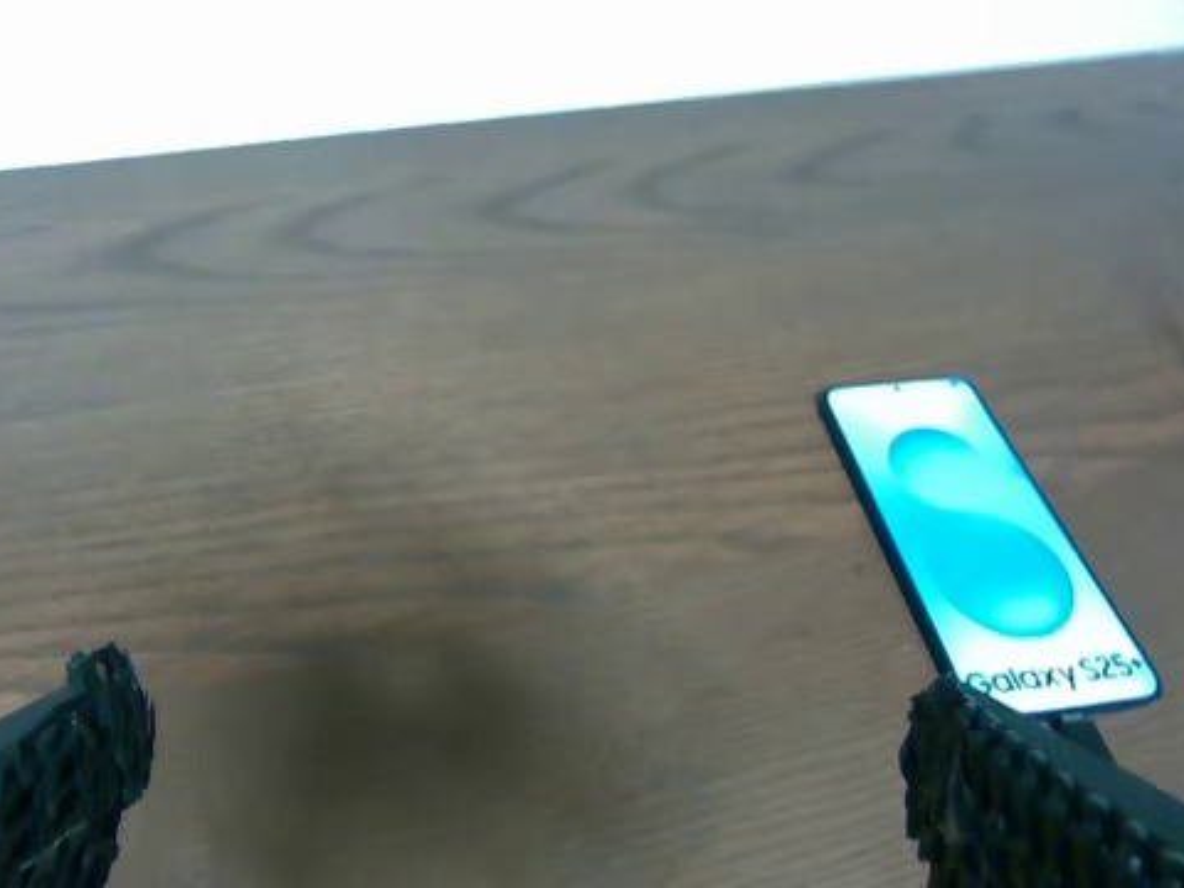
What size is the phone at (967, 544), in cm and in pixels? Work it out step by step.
True size ≈ 15.4 cm
Endpoints: (866, 386), (1074, 710)
Apparent size = sqrt((1074 - 866)^2 + (710 - 386)^2) = 385 px
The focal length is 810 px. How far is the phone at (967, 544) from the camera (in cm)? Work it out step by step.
Distance from the camera = focal length * true size / apparent size = 810 * 15.4 / 385 = 32.4 cm
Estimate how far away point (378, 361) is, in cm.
38.2
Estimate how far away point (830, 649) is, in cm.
29.5
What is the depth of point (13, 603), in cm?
29.4
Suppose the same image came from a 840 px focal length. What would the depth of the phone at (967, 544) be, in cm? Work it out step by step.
Distance from the camera = focal length * true size / apparent size = 840 * 15.4 / 385 = 33.6 cm
